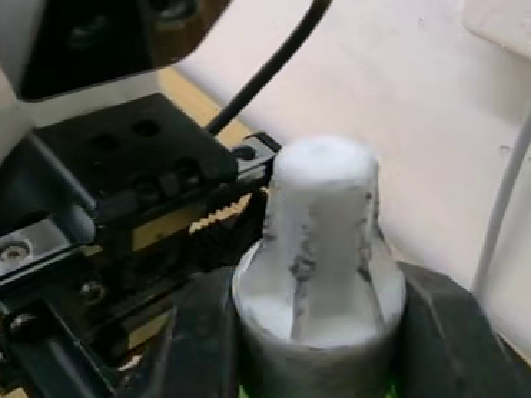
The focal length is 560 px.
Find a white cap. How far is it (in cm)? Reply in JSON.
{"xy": [319, 259], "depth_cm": 7.4}
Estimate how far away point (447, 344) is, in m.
0.069
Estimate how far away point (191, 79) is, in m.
0.555
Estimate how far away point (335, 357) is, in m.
0.076
